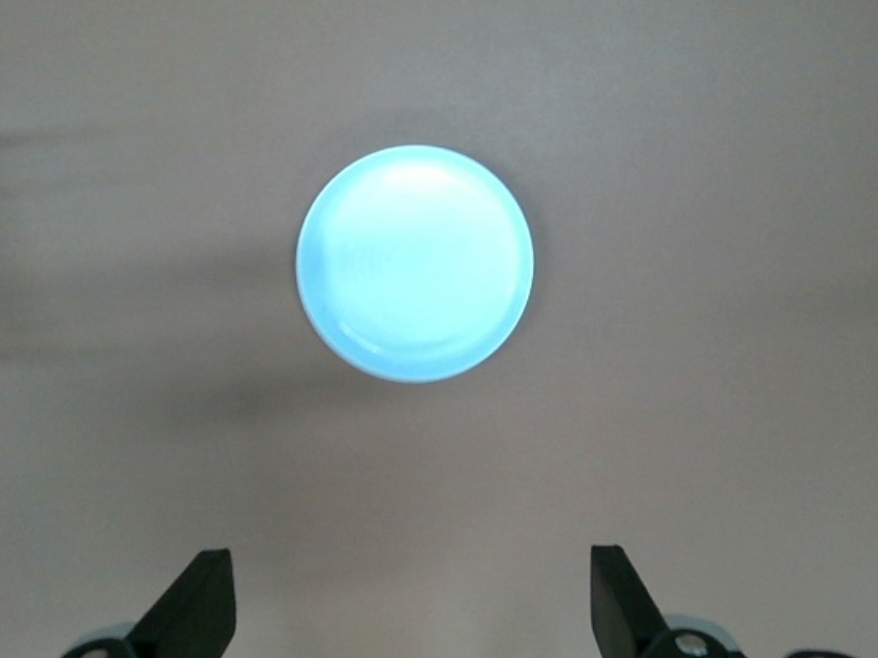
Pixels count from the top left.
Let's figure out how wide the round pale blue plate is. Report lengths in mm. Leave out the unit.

187

